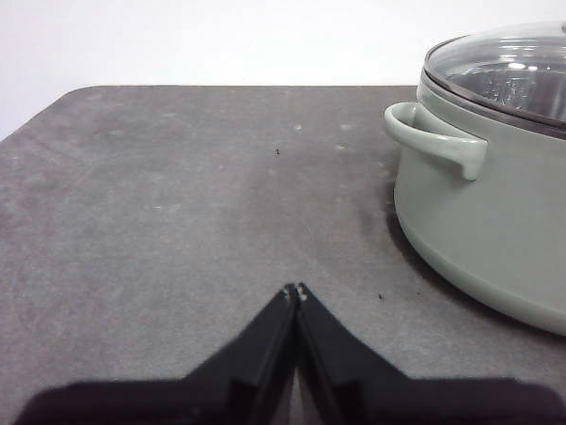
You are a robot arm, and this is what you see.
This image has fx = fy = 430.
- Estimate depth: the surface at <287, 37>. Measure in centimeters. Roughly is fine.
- 72 cm
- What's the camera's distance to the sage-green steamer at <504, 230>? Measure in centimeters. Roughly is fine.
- 24 cm
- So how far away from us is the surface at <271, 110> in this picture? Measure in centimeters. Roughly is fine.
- 64 cm
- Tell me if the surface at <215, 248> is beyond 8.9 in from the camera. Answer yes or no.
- Yes
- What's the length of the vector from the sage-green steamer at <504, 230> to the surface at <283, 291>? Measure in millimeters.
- 168 mm
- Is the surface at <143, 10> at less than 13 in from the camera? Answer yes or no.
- No
